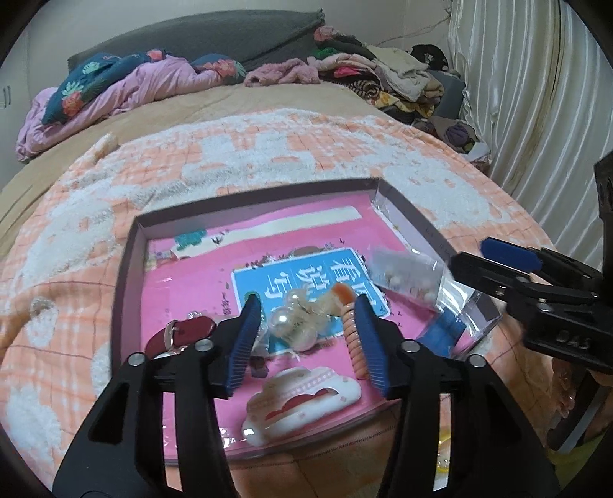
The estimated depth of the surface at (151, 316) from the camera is 6.5 in.
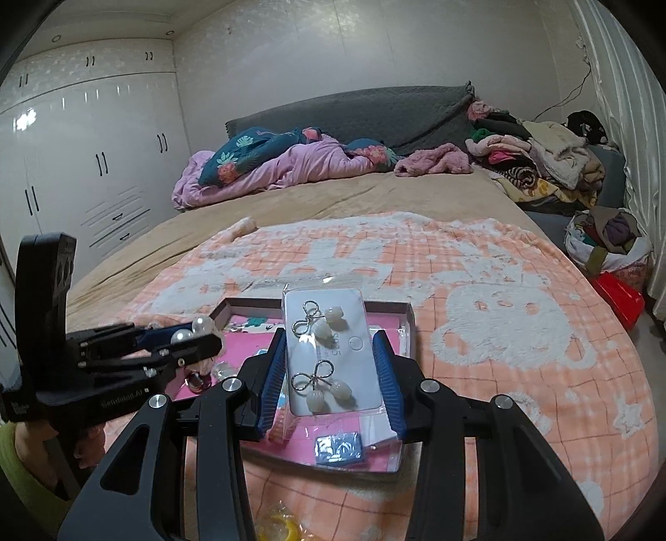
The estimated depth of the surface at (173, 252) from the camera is 31.6 in.
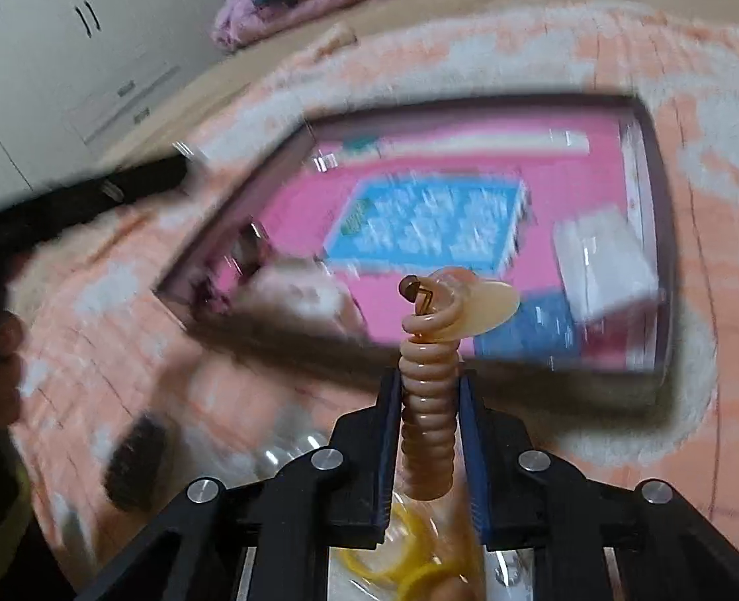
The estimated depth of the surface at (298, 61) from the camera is 26.4 in.
